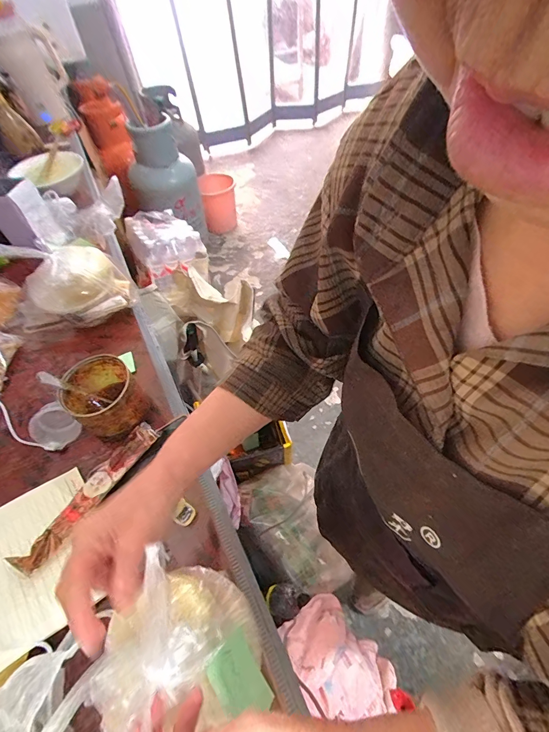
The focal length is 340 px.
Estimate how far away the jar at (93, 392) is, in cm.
50.7
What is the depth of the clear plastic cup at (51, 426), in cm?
52.2
